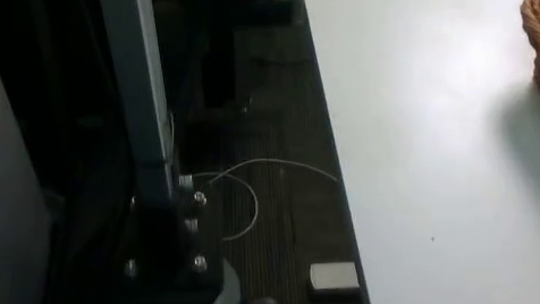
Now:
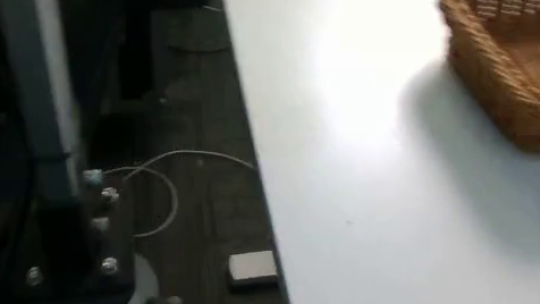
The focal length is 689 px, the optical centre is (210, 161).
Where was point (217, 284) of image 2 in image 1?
[297, 291]
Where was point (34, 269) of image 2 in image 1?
[131, 262]
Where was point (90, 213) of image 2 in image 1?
[182, 215]
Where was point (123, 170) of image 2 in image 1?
[207, 175]
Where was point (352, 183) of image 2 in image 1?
[433, 198]
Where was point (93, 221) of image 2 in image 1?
[185, 222]
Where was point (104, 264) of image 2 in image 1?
[196, 262]
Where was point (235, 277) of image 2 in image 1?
[315, 286]
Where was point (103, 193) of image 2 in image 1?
[195, 197]
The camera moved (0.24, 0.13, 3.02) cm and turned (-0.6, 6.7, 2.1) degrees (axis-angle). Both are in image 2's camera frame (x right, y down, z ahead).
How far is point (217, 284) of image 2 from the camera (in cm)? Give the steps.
In image 1: (297, 291)
Lens distortion: small
Without the rotation = (297, 291) rotated by (0.6, -6.7, -2.1) degrees = (220, 281)
Shift in x = 220 - 217 = 3 px, too small to triangulate
Depth by eye ≈ 132.1 cm
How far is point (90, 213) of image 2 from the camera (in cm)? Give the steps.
In image 1: (182, 215)
Lens distortion: small
Without the rotation = (182, 215) rotated by (0.6, -6.7, -2.1) degrees = (103, 211)
Shift in x = 103 - 90 = 13 px
Pixels from centre = 103 - 210 = -107 px
Depth = (focal length * move right - pixels from centre * move ahead) / shift = (689 * 0.24 - (-107) * 3.02) / 13 = (165.36 - (-323.14)) / 13 = 488.5 / 13 = 37.6 cm
